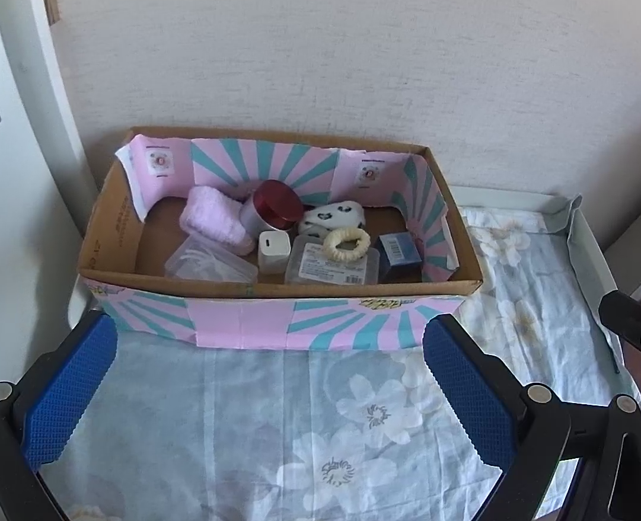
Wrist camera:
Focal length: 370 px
Prompt: How far does the camera sit from the dark blue box located at (397,255)? Tell me briefly.
Response: Around 14.5 inches.

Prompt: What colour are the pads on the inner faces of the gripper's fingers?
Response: The pads are blue.

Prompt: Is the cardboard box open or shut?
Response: The cardboard box is open.

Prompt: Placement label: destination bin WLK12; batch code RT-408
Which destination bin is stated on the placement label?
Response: The stated destination bin is WLK12.

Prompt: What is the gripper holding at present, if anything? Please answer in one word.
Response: Nothing

